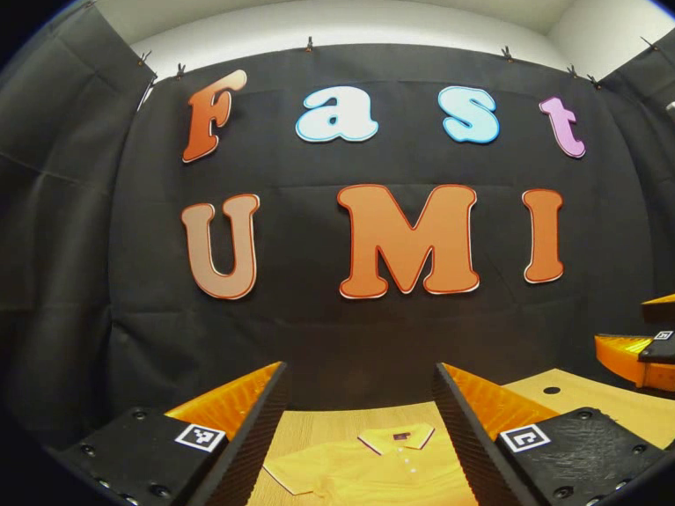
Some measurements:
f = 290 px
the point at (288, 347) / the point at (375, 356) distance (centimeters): 22.3
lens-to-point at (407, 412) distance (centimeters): 62.5
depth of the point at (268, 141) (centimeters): 70.1
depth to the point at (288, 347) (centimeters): 66.9
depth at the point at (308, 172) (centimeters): 69.7
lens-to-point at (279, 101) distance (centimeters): 71.0
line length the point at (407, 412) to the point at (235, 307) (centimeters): 54.8
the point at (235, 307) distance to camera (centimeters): 67.2
